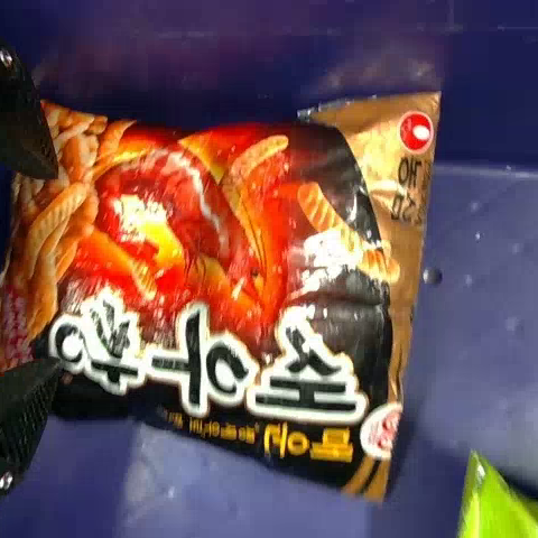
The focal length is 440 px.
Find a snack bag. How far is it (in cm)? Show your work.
Pixel: (220, 291)
Endpoints: (10, 246), (415, 298)
Size in the image = sqrt((415 - 10)**2 + (298 - 246)**2) = 408 px
Actual size ~ 18.8 cm
Distance from the camera = focal length * actual size / size in the image = 440 * 18.8 / 408 = 20.3 cm
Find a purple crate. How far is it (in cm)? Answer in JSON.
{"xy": [522, 269], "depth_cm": 20.3}
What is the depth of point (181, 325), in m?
0.190
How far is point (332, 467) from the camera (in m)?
0.183
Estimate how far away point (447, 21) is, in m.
0.141
